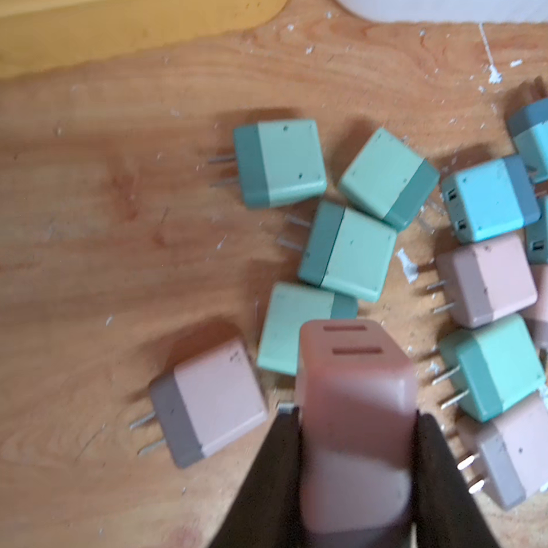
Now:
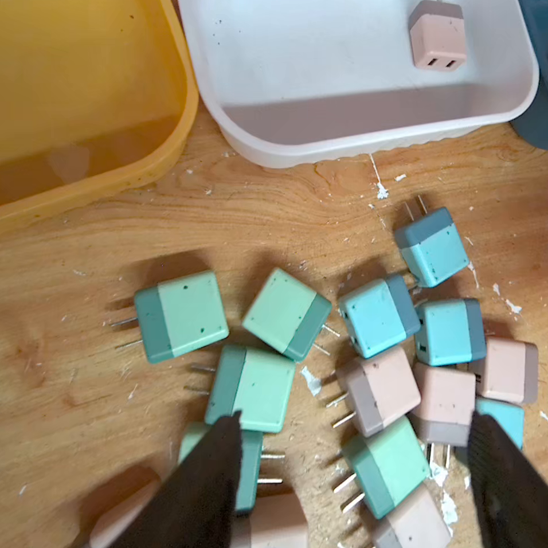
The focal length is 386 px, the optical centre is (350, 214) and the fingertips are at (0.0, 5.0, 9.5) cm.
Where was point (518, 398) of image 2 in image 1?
out of view
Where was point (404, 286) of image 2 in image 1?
[523, 168]
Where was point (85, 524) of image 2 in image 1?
[166, 366]
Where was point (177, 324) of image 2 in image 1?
[275, 164]
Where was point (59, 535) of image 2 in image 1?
[141, 373]
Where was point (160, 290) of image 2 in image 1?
[260, 126]
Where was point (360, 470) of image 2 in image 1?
[464, 362]
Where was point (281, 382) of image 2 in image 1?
[381, 246]
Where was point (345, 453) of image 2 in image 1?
[443, 348]
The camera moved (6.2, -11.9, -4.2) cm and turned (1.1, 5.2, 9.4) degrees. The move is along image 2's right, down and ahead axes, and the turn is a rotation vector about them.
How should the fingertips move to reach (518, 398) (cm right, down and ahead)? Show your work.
Match in image 1: out of view, so can't triangulate
Depth by eye ≈ 28.3 cm
Right of the camera ≈ 12.3 cm
Down from the camera ≈ 12.7 cm
From the fingertips = (right, down, depth) - fingertips = (12.3, 12.7, 28.3) - (0.0, 5.0, 9.5) = (12.3, 7.7, 18.8) cm
Is that point where the fingertips would close? no
